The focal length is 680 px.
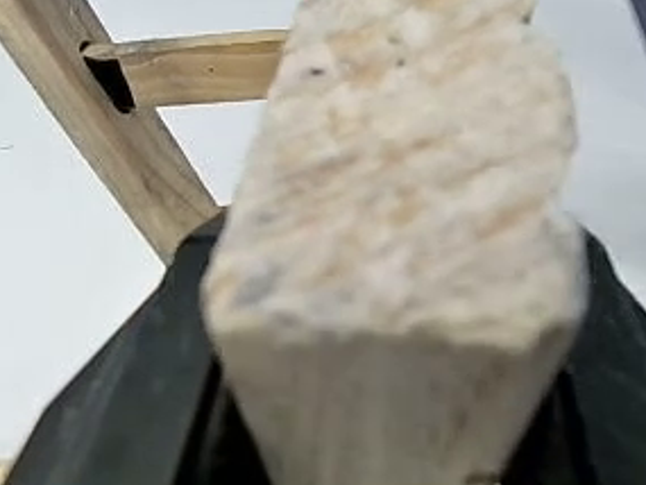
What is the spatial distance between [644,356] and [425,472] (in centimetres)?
2.4

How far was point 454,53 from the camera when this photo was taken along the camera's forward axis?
60mm

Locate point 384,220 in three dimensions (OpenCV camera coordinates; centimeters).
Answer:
(0.5, -0.2, 5.4)

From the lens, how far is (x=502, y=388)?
56 mm

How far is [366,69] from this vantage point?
6.1 centimetres

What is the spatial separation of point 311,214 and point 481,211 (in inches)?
0.54

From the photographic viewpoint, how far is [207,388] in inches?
2.52

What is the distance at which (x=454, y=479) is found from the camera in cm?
6.6

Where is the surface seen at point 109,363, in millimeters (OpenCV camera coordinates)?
(-19, 11, 67)

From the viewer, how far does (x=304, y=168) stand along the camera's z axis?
0.058 m

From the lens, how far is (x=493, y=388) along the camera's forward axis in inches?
2.22

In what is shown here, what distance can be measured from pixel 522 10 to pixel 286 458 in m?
0.048

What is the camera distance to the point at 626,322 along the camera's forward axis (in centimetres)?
6.8

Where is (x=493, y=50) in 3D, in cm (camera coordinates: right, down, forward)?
(1.5, -1.7, 5.9)

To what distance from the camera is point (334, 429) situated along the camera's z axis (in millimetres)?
62

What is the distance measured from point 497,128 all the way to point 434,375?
21mm
